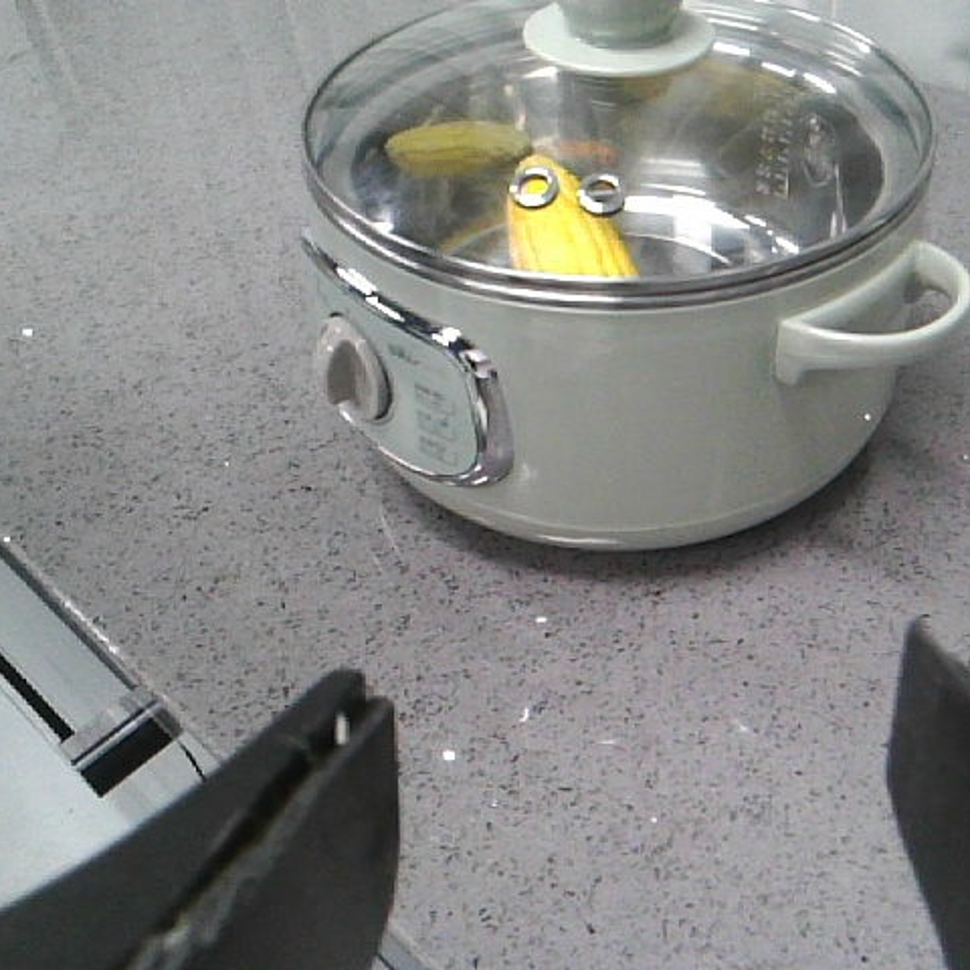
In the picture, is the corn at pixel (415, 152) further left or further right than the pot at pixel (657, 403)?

left

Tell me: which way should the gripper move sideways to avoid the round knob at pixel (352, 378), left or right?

right

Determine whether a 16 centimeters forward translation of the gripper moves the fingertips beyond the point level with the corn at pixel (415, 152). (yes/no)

no

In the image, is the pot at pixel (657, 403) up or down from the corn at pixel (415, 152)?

down

